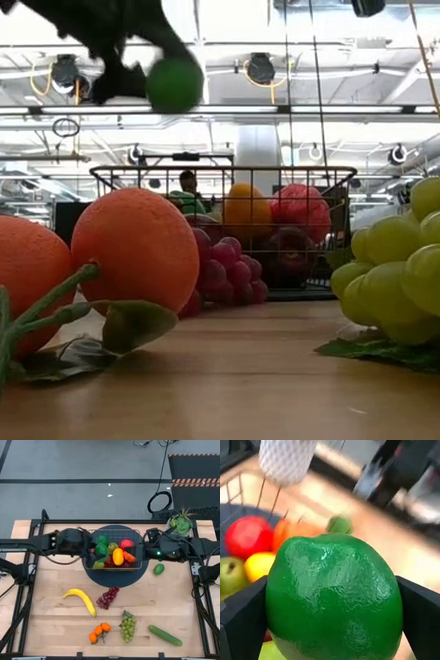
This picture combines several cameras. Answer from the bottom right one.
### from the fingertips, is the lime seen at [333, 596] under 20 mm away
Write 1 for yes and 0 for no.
0

